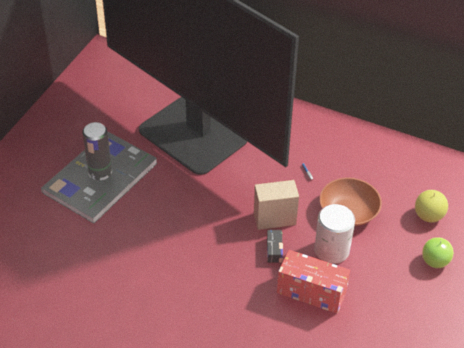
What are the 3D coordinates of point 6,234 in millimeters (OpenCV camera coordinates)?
(-477, 128, 2003)

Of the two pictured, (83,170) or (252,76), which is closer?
(252,76)

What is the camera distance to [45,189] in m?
2.067

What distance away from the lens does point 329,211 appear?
191.4 cm

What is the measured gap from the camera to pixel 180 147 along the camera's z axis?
2.170m

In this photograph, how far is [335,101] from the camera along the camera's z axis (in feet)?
8.254

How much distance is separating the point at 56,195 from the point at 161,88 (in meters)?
0.422

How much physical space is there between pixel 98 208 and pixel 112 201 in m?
0.038

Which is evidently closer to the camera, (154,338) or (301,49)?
(154,338)

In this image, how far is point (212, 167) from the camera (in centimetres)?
213.1

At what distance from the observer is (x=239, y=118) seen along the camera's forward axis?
202.3 cm

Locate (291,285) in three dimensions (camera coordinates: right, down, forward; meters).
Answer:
(0.118, 0.220, 1.871)

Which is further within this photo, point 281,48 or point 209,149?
point 209,149

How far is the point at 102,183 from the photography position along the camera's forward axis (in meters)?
2.082

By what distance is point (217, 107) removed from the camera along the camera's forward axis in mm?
2063

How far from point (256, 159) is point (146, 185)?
0.851 feet

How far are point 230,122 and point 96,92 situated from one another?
421 millimetres

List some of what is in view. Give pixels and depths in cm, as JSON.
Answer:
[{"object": "bowl", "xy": [353, 198], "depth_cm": 208.0}, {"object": "book", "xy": [103, 192], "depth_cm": 206.3}]
